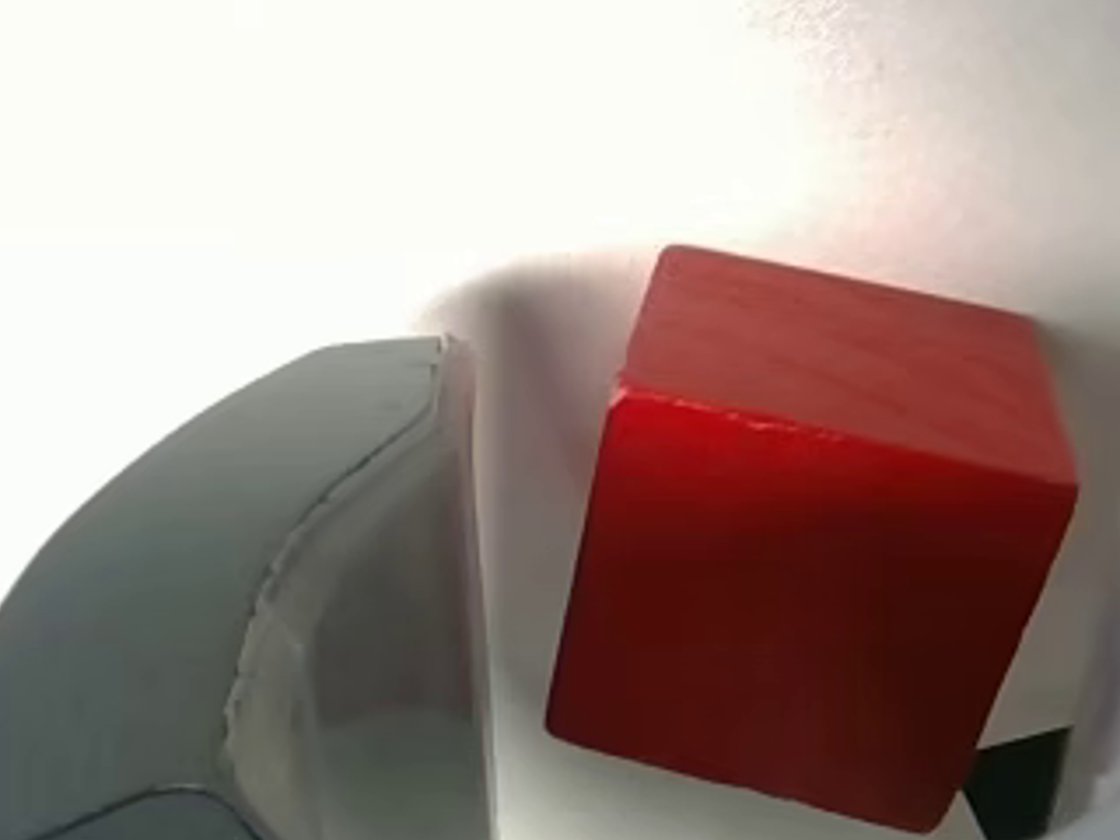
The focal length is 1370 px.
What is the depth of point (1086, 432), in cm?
14.9
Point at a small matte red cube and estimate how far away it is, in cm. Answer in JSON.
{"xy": [827, 519], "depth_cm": 11.9}
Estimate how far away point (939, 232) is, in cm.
14.3
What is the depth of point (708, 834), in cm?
18.8
